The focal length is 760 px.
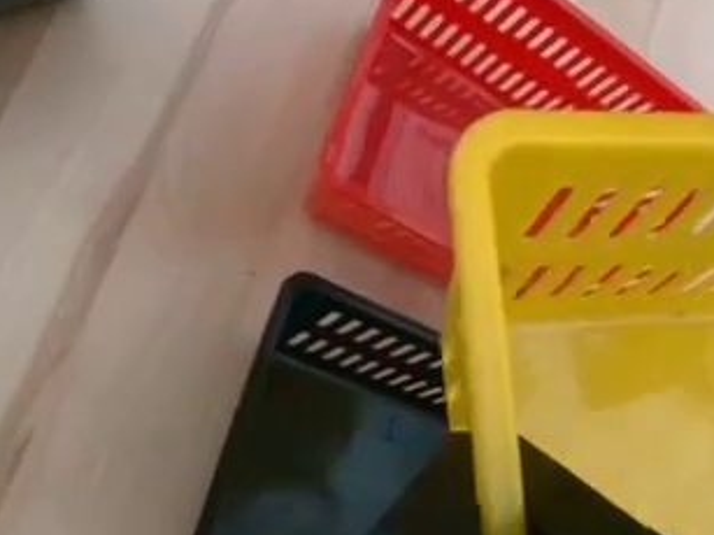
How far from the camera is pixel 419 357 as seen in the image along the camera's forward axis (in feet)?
0.810

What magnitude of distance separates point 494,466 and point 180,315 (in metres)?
0.191

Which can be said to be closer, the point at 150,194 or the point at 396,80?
the point at 150,194

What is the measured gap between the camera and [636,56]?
0.964ft

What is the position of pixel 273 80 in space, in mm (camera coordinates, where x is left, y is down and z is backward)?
(30, -68, -286)

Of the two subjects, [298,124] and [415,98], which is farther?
[415,98]

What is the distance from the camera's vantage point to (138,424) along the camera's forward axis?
0.243 metres

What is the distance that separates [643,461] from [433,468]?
0.075 metres

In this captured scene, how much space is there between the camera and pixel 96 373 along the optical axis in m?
0.240

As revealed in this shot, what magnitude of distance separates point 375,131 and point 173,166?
3.16 inches

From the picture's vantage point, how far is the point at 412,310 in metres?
0.294

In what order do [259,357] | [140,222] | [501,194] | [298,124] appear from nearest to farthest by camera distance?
[501,194] → [259,357] → [140,222] → [298,124]

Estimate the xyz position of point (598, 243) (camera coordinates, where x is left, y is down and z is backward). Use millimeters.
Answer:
(-38, -4, -117)

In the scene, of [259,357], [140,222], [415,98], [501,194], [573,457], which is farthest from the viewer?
[415,98]

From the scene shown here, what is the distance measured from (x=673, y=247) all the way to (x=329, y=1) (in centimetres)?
21.5

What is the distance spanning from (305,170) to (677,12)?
23.9cm

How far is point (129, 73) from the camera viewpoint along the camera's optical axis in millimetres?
263

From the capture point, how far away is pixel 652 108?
0.308m

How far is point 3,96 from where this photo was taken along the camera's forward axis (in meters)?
0.244

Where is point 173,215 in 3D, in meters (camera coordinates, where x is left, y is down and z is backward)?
(0.061, -0.017, -0.260)

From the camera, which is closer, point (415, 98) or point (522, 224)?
point (522, 224)

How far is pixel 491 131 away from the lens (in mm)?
91

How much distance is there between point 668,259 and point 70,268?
0.606ft
